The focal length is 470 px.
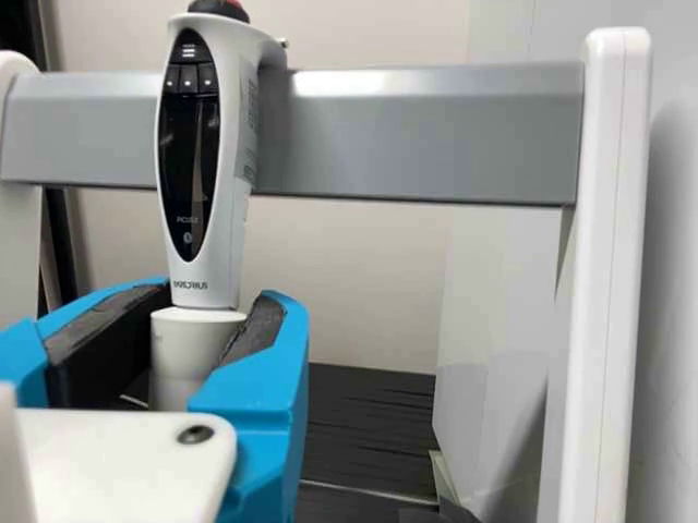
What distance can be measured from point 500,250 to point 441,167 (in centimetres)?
19.0

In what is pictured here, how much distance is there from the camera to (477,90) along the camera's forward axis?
6.80 inches

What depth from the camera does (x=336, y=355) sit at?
2.752ft

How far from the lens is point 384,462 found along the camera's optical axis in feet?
1.786

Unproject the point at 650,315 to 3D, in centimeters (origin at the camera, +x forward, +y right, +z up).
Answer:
(19.2, 12.0, -2.1)

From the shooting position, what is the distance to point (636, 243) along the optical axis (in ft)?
0.515

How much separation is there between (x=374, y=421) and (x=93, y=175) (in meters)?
0.499

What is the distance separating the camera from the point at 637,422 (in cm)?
19.8

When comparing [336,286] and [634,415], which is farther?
[336,286]

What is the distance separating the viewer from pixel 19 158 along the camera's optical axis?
0.221m

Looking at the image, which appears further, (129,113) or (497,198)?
(129,113)

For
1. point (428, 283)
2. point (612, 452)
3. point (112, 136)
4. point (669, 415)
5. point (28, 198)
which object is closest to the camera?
point (612, 452)

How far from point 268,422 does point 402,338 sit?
2.427ft

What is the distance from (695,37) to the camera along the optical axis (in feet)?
0.565

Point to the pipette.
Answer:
(208, 163)

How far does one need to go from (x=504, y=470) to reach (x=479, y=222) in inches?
7.56

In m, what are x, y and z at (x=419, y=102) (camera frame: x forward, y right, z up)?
(0.177, 0.026, 0.059)

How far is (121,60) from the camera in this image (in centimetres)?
79.9
